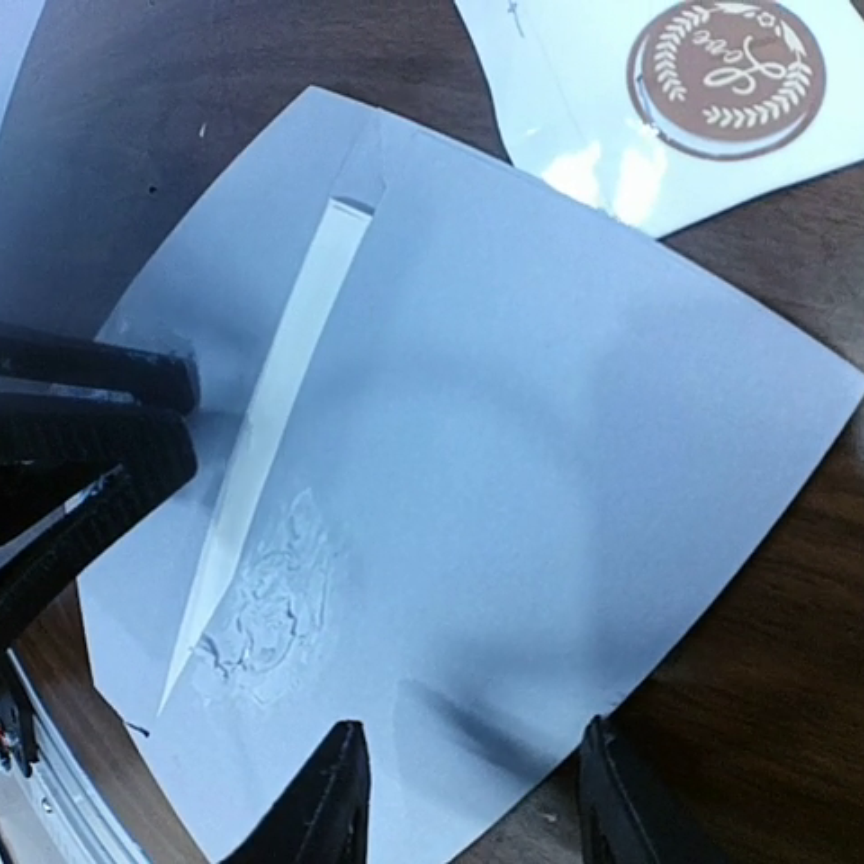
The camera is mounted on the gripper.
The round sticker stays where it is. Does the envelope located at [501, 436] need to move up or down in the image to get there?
Up
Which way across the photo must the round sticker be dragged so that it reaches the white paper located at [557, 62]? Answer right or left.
Left
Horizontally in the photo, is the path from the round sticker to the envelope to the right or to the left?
Left
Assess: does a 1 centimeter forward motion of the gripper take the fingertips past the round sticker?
No
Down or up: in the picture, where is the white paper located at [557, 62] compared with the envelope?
Up
